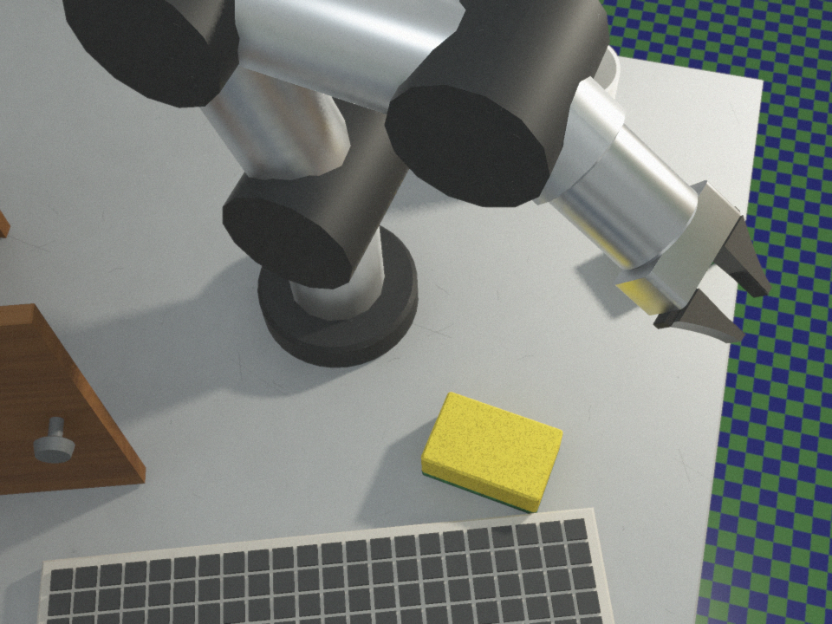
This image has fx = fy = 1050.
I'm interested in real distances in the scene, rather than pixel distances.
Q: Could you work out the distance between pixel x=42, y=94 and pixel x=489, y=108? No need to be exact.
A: 66 centimetres.
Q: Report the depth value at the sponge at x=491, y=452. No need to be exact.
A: 83 centimetres.
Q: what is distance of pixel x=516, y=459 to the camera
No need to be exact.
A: 82 centimetres.
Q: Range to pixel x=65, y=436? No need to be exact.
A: 77 centimetres.
